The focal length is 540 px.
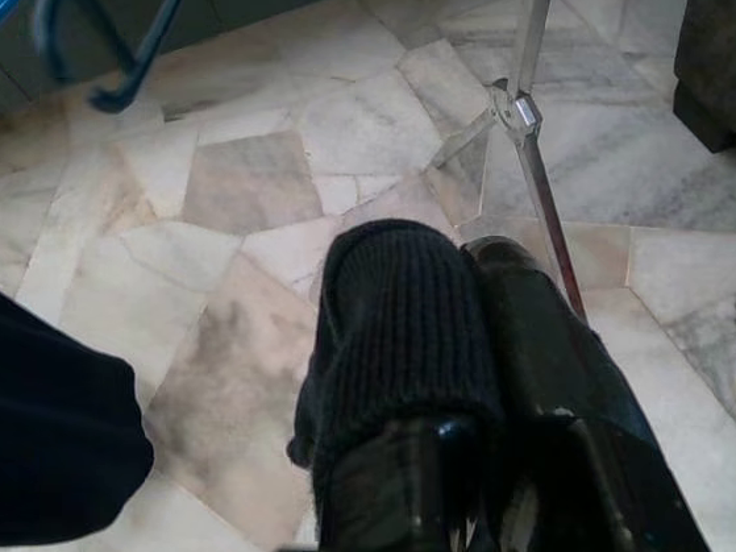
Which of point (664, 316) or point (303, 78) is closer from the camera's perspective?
point (664, 316)

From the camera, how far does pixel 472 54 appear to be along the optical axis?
1.098m

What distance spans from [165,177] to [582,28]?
0.916 meters

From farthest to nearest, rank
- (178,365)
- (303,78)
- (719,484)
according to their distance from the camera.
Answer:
(303,78), (178,365), (719,484)

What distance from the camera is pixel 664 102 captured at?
957 mm

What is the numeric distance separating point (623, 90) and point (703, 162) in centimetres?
20.7

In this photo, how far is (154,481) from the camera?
0.783 metres

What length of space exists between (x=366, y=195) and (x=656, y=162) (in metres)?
0.508

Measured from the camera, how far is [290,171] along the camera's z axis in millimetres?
1025

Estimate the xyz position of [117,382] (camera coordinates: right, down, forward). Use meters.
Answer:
(-0.347, 0.148, 0.742)

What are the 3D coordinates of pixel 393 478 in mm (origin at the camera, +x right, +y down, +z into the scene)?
(3, 25, 67)

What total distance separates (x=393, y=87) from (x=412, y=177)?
0.244 meters

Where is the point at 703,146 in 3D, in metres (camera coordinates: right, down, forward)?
(0.582, -0.224, 0.899)

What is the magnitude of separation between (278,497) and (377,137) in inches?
25.98

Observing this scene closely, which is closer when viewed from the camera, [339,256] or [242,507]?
[339,256]

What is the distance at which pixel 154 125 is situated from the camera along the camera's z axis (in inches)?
45.60

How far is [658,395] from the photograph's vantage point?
0.721 metres

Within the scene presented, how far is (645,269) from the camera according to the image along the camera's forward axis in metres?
0.813

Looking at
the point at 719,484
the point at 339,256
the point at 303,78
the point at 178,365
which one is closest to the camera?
the point at 339,256

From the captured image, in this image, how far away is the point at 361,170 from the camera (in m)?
0.996

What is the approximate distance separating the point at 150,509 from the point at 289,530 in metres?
0.209

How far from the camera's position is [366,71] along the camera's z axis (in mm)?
1126
